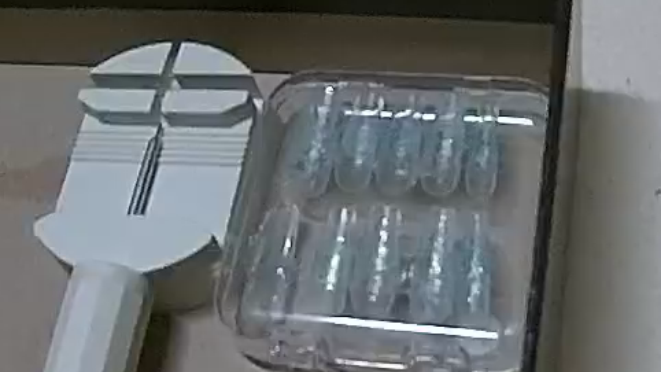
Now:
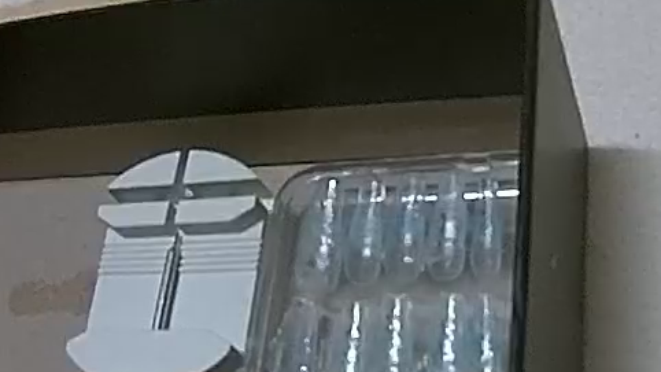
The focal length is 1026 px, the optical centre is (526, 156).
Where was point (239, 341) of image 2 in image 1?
[219, 233]
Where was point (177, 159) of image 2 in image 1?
[168, 50]
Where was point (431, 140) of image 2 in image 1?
[434, 59]
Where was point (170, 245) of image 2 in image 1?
[152, 134]
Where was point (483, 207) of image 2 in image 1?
[481, 130]
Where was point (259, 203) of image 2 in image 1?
[251, 101]
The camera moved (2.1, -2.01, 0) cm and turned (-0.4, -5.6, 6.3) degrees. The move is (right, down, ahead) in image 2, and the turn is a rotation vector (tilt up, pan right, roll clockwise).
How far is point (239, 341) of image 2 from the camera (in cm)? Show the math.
Match in image 1: (219, 233)
Lens distortion: too large to triangulate
Estimated depth ≈ 22.8 cm
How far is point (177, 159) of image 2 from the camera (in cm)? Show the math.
Match in image 1: (168, 50)
Lens distortion: too large to triangulate
Estimated depth ≈ 25.1 cm
